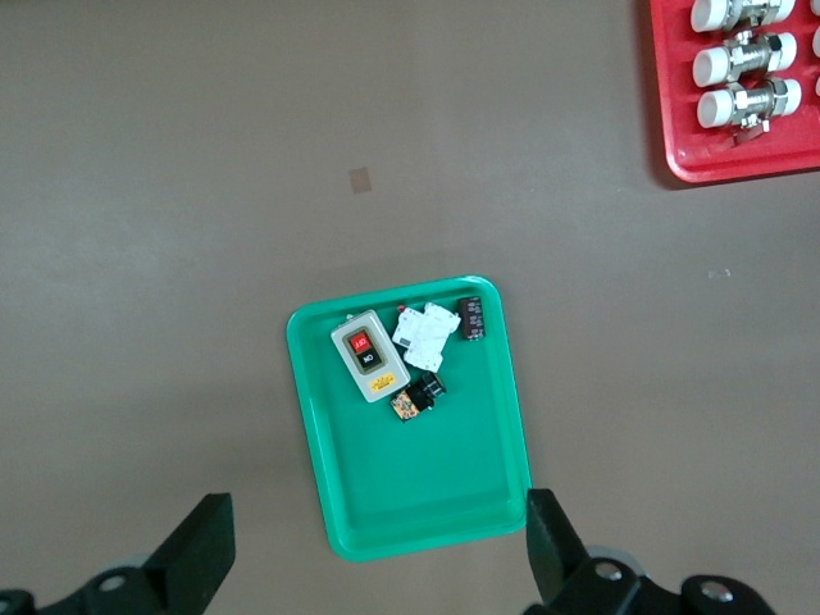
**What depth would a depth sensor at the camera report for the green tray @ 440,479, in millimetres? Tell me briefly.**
Somewhere near 647 millimeters.

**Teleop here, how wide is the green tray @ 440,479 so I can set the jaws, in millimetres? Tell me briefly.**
Somewhere near 264 millimeters.

